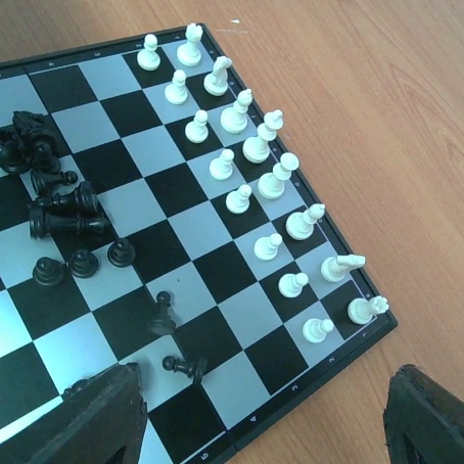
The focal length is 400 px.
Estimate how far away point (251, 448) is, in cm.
23.8
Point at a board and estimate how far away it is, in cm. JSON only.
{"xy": [15, 341], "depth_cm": 20.3}
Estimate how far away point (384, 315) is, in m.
0.283
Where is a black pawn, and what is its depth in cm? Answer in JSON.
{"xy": [49, 271], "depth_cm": 20.5}
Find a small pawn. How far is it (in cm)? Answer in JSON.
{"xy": [222, 169], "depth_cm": 26.9}
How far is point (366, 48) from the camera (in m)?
0.402
